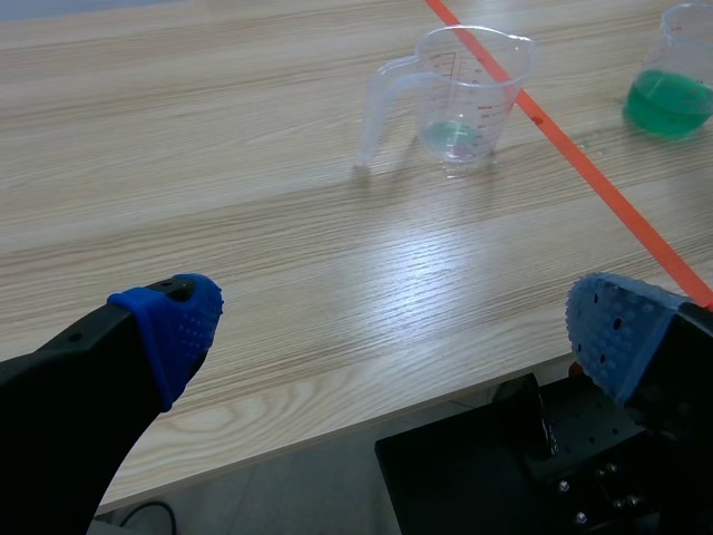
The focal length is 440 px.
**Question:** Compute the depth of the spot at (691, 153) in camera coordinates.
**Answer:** The spot at (691, 153) is at a depth of 16.1 inches.

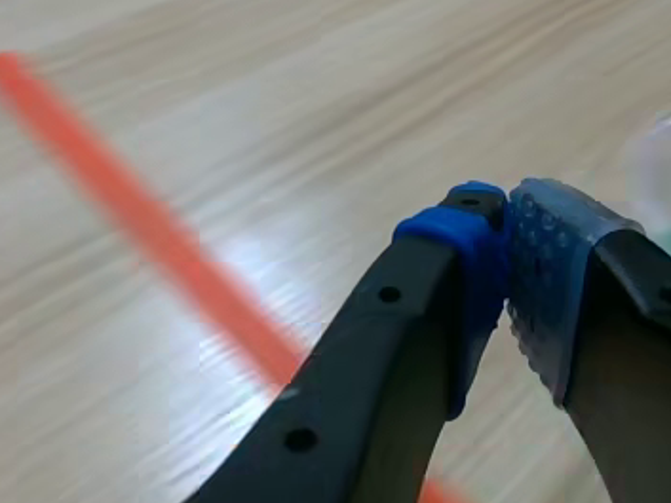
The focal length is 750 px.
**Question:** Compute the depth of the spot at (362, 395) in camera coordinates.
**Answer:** The spot at (362, 395) is at a depth of 2.6 inches.

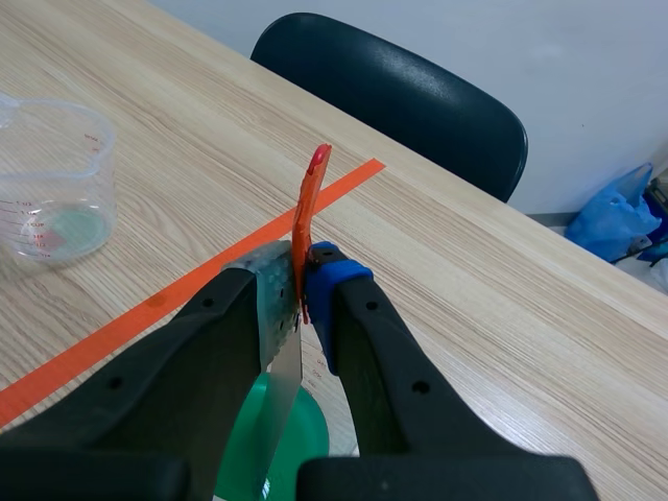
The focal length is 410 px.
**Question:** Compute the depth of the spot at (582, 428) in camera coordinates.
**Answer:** The spot at (582, 428) is at a depth of 11.6 inches.

